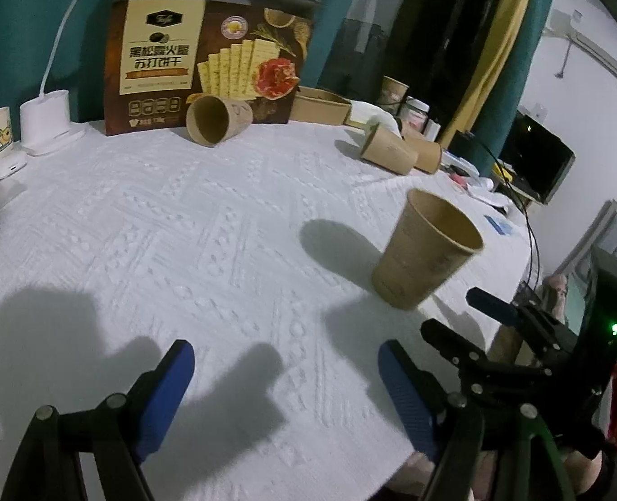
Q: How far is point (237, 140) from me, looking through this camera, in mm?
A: Looks like 388 mm.
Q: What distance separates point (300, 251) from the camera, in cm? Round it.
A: Point (300, 251) sits about 25 cm away.
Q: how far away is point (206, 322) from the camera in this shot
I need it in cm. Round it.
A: I'd say 17 cm.
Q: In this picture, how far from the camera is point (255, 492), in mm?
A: Roughly 101 mm.
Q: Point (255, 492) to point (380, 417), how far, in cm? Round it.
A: Straight line: 9 cm.
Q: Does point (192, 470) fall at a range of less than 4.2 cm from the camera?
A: Nope.
